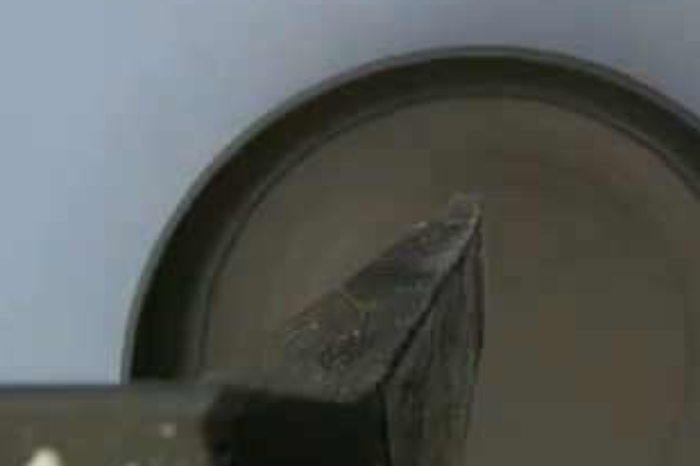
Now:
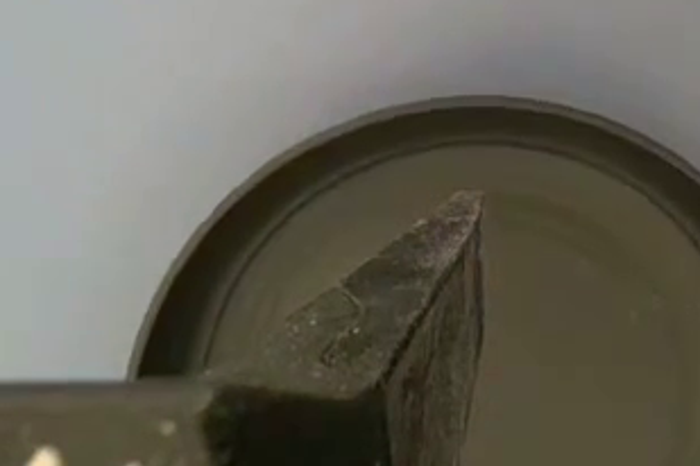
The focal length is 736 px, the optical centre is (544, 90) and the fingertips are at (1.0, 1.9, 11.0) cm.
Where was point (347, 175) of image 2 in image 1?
[349, 126]
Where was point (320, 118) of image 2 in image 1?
[319, 68]
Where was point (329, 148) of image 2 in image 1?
[330, 98]
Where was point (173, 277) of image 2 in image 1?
[172, 228]
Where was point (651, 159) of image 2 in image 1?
[663, 115]
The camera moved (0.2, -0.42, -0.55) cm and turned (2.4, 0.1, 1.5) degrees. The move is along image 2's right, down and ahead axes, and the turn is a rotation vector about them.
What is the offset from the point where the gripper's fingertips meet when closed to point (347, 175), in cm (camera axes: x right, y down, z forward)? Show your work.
Same point in image 1: (349, 126)
Lens distortion: small
With the camera's turn undone = (349, 126) rotated by (-2.4, -0.1, -1.5) degrees = (348, 162)
Shift in y = 162 − 175 = -13 px
Pixels from centre = 162 − 90 = 72 px
Depth = (focal length × move down − pixels from centre × move ahead) / shift = (736 × (-0.42) − 72 × (-0.55)) / (-13) = (-309.12 − (-39.6)) / (-13) = -269.52 / (-13) = 20.7 cm
Right of the camera = (x − centre x) × depth / focal length = (347 − 544) × 20.7 / 736 = -5.5 cm
Down from the camera = (y − centre y) × depth / focal length = (175 − 90) × 20.7 / 736 = 2.4 cm
Offset = (right, down, depth) − fingertips = (-5.5, 2.4, 20.7) − (1.0, 1.9, 11.0) = (-6.5, 0.5, 9.7) cm
If I closed now, would that point be between the fingertips? no
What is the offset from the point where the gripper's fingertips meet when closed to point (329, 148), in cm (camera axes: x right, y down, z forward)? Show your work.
Same point in image 1: (330, 98)
Lens distortion: small, but the point shifts too little to triangulate reliably
Depth ≈ 20.8 cm
Right of the camera = (x − centre x) × depth / focal length = (329 − 544) × 20.8 / 736 = -6.1 cm
Down from the camera = (y − centre y) × depth / focal length = (148 − 90) × 20.8 / 736 = 1.6 cm
Offset = (right, down, depth) − fingertips = (-6.1, 1.6, 20.8) − (1.0, 1.9, 11.0) = (-7.1, -0.3, 9.8) cm
If I closed now, would that point be between the fingertips? no
